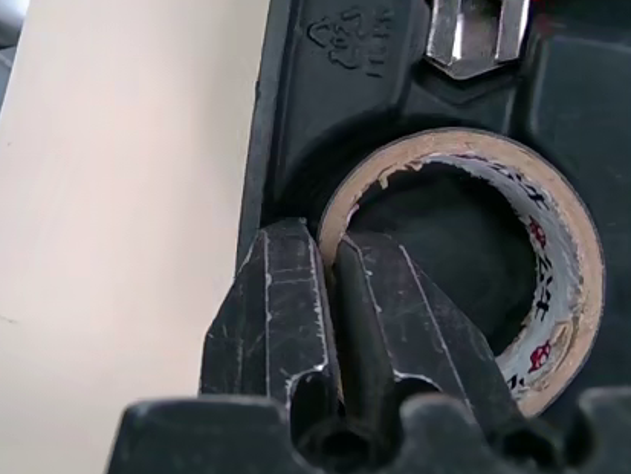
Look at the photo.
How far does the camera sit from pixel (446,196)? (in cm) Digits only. 11.1
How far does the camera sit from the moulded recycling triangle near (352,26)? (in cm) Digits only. 11.3
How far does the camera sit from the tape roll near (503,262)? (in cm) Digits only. 11.2
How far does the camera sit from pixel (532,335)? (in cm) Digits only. 10.6
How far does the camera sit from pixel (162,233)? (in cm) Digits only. 13.8
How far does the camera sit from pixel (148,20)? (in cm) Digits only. 14.3
